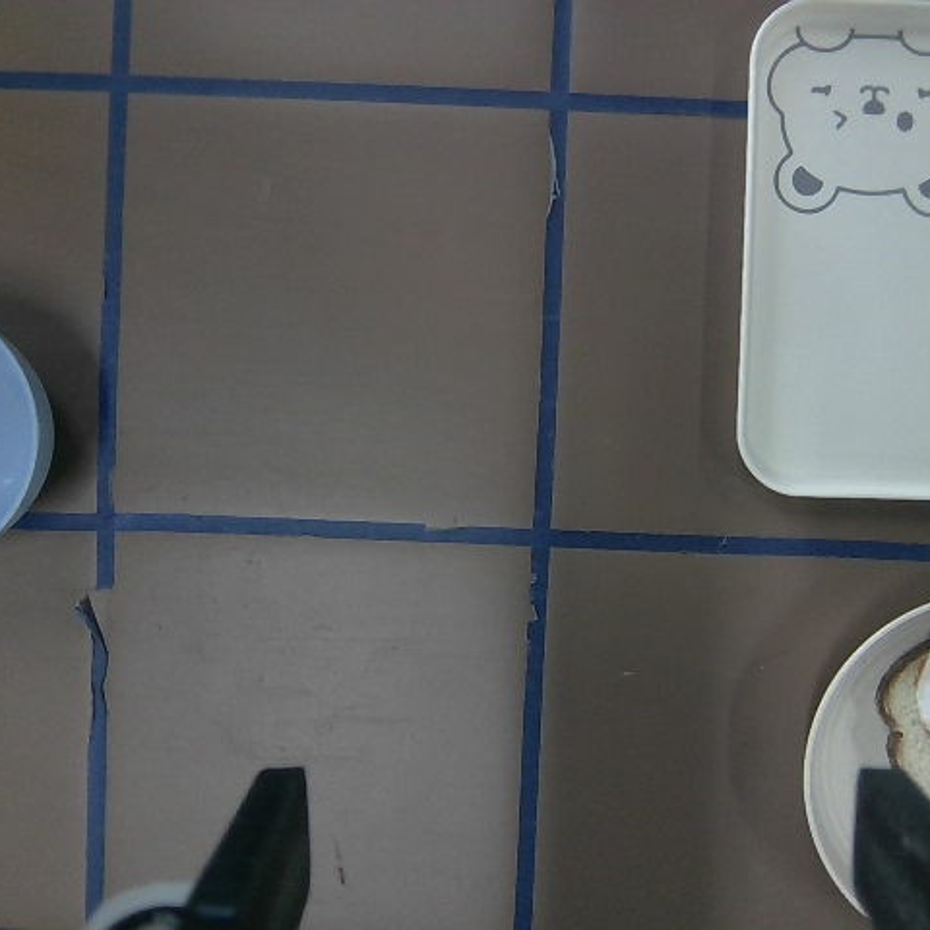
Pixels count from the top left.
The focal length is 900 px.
Right now, the plate located at (845, 741) is 387 millimeters from the gripper tips.
